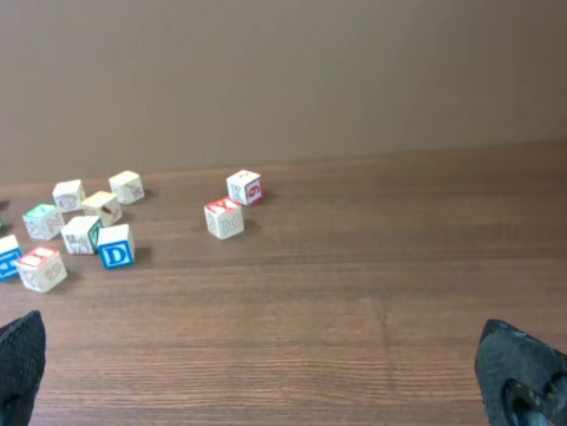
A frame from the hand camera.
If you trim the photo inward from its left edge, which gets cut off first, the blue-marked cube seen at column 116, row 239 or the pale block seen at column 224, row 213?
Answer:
The blue-marked cube.
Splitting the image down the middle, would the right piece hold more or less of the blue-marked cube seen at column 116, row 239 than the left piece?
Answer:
Less.
